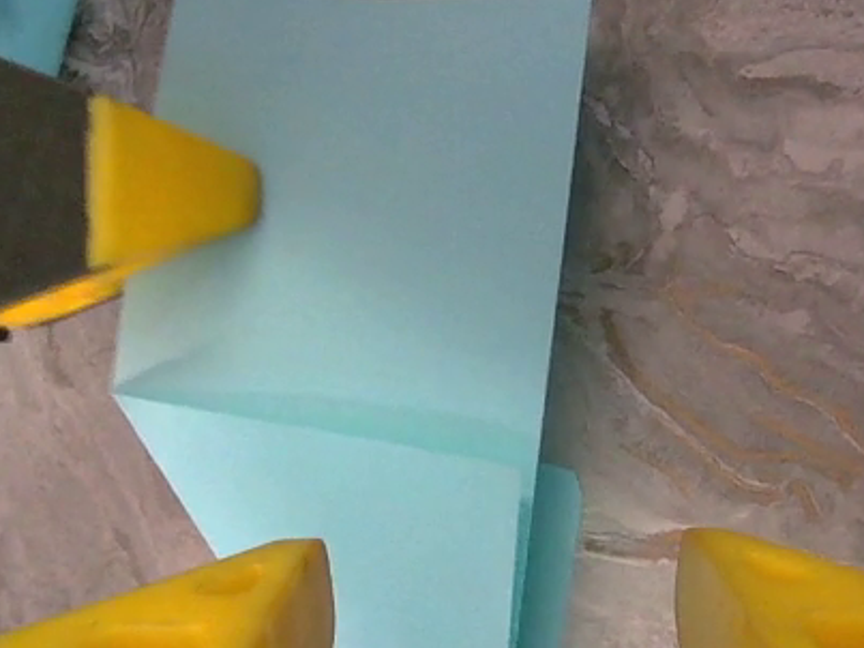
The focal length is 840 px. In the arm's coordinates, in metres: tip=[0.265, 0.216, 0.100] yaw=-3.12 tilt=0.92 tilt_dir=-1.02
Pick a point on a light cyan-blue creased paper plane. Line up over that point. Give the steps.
Light cyan-blue creased paper plane: pixel (333, 370)
Going straight down, the gripper lands at: (748, 552)
Gap right in the image ~ -0.074 m
Gap up in the image ~ 0.040 m
Image right, in the arm's axes = (cos(yaw), sin(yaw)) = (cos(-3.12), sin(-3.12)) = (-1.000, -0.022)
Image up, in the arm's axes = (-sin(yaw), cos(yaw)) = (0.022, -1.000)
Move = gap right * image right + gap up * image up = -0.074 * (-1.000, -0.022) + 0.040 * (0.022, -1.000) = (0.075, -0.038) m
Target = tip + move = (0.265, 0.216) + (0.075, -0.038) = (0.340, 0.178) m
Distance to move = sqrt(0.075**2 + (-0.038)**2) = 0.084 m
Lined up to begin with (within 0.02 m)? 0.084 >= 0.02, so no
